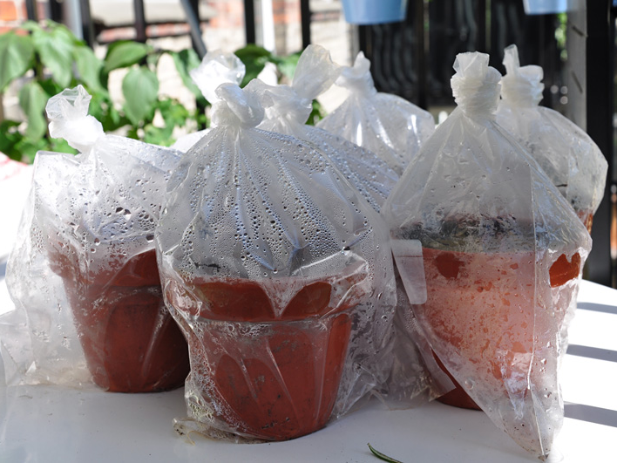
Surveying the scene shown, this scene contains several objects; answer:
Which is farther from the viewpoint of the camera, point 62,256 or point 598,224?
point 598,224

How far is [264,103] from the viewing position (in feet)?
2.31

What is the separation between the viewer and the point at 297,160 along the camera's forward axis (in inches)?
24.8

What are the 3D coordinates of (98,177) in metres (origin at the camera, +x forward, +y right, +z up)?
(0.73, -0.23, 0.06)

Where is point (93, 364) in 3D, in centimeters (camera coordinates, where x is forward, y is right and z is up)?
(75, -24, -15)

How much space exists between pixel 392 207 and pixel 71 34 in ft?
6.58

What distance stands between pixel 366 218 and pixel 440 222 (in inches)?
2.9

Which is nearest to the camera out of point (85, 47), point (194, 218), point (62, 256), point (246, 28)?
point (194, 218)

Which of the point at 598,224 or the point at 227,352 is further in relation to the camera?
the point at 598,224

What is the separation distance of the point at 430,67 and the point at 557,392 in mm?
3845

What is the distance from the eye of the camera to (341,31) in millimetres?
5108

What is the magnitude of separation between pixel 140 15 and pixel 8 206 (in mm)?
1514

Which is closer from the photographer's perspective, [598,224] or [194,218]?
[194,218]

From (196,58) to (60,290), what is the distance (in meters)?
1.51

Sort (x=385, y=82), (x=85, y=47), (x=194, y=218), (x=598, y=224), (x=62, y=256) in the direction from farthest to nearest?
(x=385, y=82), (x=85, y=47), (x=598, y=224), (x=62, y=256), (x=194, y=218)

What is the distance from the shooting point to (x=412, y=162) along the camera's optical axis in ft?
2.22

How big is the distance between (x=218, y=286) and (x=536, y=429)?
1.03 feet

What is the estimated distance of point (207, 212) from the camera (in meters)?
0.59

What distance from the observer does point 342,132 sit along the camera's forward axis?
0.99 m

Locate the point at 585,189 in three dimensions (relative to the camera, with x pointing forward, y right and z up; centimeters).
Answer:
(84, 35, 5)

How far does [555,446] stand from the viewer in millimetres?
603

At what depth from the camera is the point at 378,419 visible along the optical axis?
67 centimetres

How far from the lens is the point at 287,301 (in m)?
0.58
